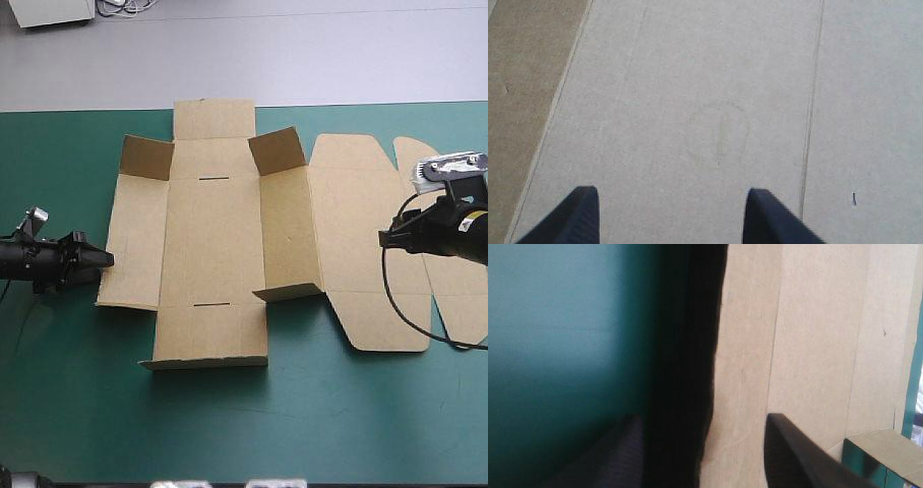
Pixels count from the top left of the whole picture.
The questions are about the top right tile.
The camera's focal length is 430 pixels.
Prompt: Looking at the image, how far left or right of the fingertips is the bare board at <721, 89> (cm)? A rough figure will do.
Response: right: 4 centimeters

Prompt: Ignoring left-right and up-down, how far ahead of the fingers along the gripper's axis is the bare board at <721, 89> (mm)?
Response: 214 millimeters

